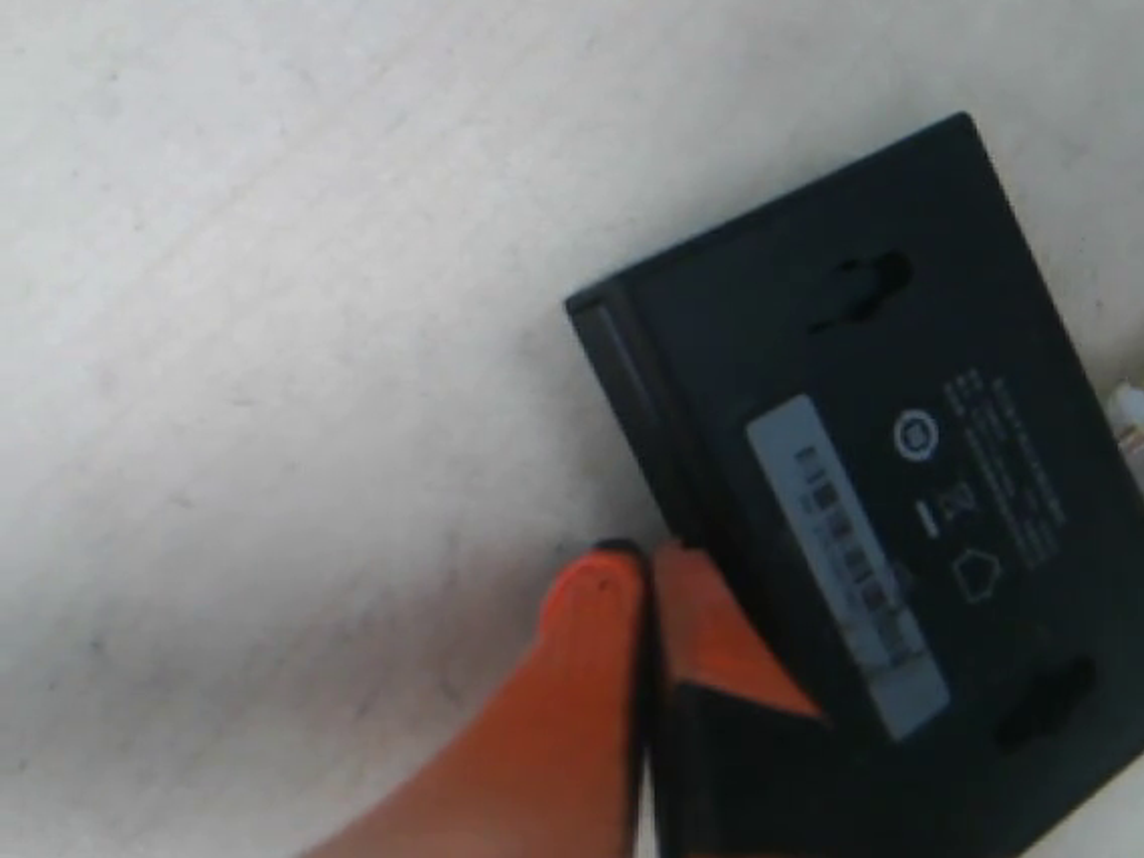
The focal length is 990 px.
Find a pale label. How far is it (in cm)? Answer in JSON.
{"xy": [846, 544], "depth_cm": 10.8}
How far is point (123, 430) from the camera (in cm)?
10.7
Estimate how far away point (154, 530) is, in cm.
10.8
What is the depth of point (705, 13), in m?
0.13
